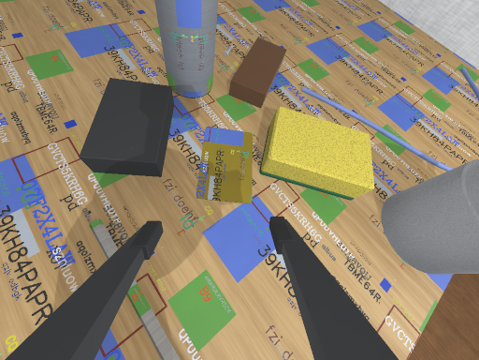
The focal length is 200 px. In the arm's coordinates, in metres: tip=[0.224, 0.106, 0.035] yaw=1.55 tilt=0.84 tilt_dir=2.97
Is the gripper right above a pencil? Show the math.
Pencil: pixel (136, 295)
Spot straight below the gripper: (210, 244)
Offset right in the image: about -0.052 m
Offset up in the image: about -0.035 m
Image right, in the arm's axes = (cos(yaw), sin(yaw)) = (cos(1.55), sin(1.55)) = (0.021, 1.000)
Image up, in the arm's axes = (-sin(yaw), cos(yaw)) = (-1.000, 0.021)
Move = offset right * image right + offset up * image up = -0.052 * (0.021, 1.000) + (-0.035) * (-1.000, 0.021) = (0.034, -0.053) m
Goal = tip + move = (0.224, 0.106) + (0.034, -0.053) = (0.258, 0.053) m
Distance to move = sqrt(0.034^2 + (-0.053)^2) = 0.063 m
Lined up (within 0.02 m)? 0.063 >= 0.02, so no
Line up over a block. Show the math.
Block: pixel (257, 72)
Spot straight below the gripper: (210, 244)
Offset right in the image: about 0.052 m
Offset up in the image: about 0.199 m
Image right, in the arm's axes = (cos(yaw), sin(yaw)) = (cos(1.55), sin(1.55)) = (0.021, 1.000)
Image up, in the arm's axes = (-sin(yaw), cos(yaw)) = (-1.000, 0.021)
Move = offset right * image right + offset up * image up = 0.052 * (0.021, 1.000) + 0.199 * (-1.000, 0.021) = (-0.198, 0.056) m
Goal = tip + move = (0.224, 0.106) + (-0.198, 0.056) = (0.026, 0.162) m
Distance to move = sqrt((-0.198)^2 + 0.056^2) = 0.206 m
Lined up before moving (within 0.02 m)? 0.206 >= 0.02, so no
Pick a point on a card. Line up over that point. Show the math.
Card: pixel (225, 166)
Spot straight below the gripper: (210, 244)
Offset right in the image: about 0.013 m
Offset up in the image: about 0.077 m
Image right, in the arm's axes = (cos(yaw), sin(yaw)) = (cos(1.55), sin(1.55)) = (0.021, 1.000)
Image up, in the arm's axes = (-sin(yaw), cos(yaw)) = (-1.000, 0.021)
Move = offset right * image right + offset up * image up = 0.013 * (0.021, 1.000) + 0.077 * (-1.000, 0.021) = (-0.077, 0.015) m
Goal = tip + move = (0.224, 0.106) + (-0.077, 0.015) = (0.147, 0.121) m
Distance to move = sqrt((-0.077)^2 + 0.015^2) = 0.078 m
Lined up before moving (within 0.02 m)? 0.078 >= 0.02, so no
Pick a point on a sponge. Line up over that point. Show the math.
Sponge: pixel (317, 155)
Spot straight below the gripper: (210, 244)
Offset right in the image: about 0.098 m
Offset up in the image: about 0.076 m
Image right, in the arm's axes = (cos(yaw), sin(yaw)) = (cos(1.55), sin(1.55)) = (0.021, 1.000)
Image up, in the arm's axes = (-sin(yaw), cos(yaw)) = (-1.000, 0.021)
Move = offset right * image right + offset up * image up = 0.098 * (0.021, 1.000) + 0.076 * (-1.000, 0.021) = (-0.074, 0.100) m
Goal = tip + move = (0.224, 0.106) + (-0.074, 0.100) = (0.150, 0.206) m
Distance to move = sqrt((-0.074)^2 + 0.100^2) = 0.124 m
Lined up before moving (within 0.02 m)? 0.124 >= 0.02, so no
